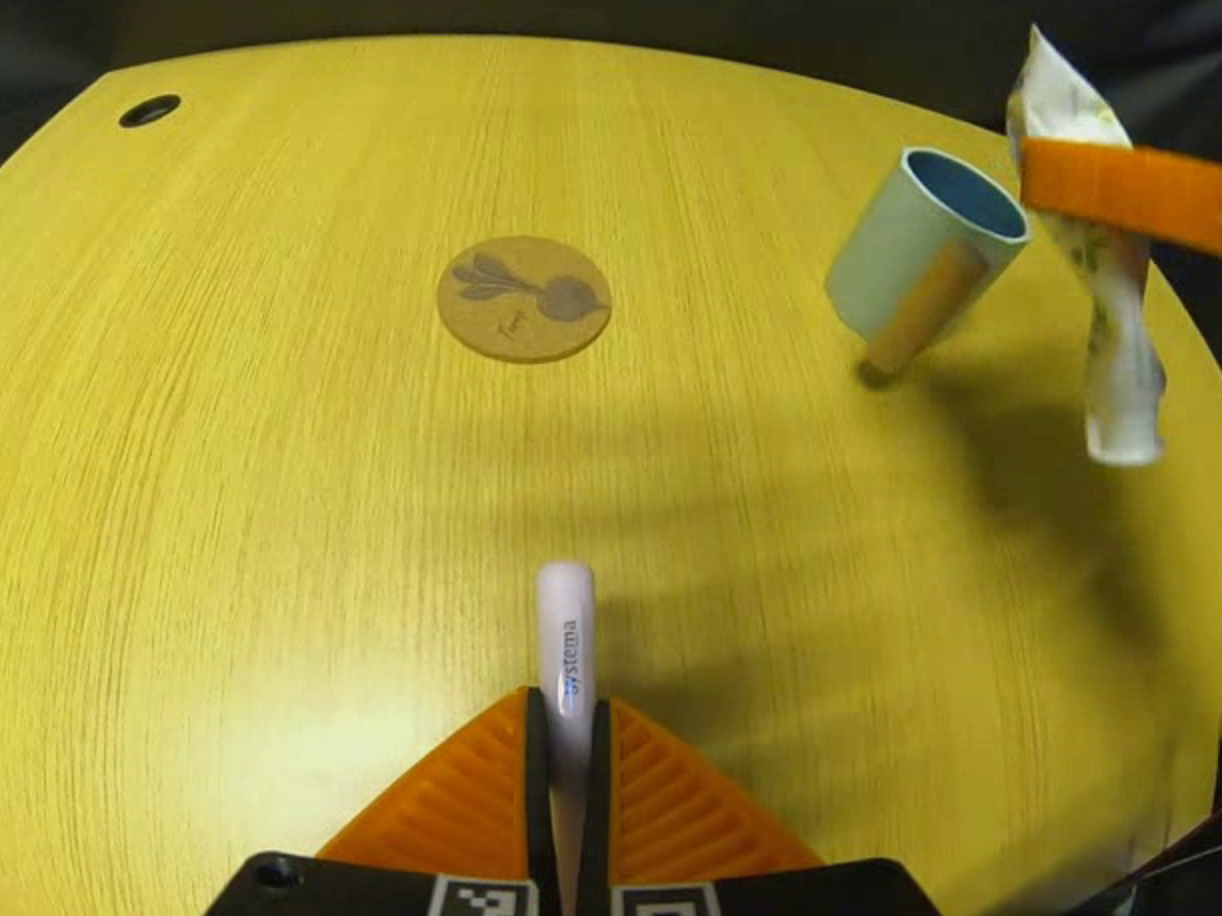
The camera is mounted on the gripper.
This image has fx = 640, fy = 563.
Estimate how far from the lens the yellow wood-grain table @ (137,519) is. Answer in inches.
About 8.2 inches.
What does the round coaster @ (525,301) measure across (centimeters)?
About 8.0 centimeters.
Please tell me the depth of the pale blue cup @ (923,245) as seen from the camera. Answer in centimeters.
About 24.1 centimeters.
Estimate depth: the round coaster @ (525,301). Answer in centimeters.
About 28.3 centimeters.
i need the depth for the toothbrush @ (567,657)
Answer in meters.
About 0.141 meters.
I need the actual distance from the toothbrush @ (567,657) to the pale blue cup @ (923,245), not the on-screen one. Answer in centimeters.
About 24.3 centimeters.
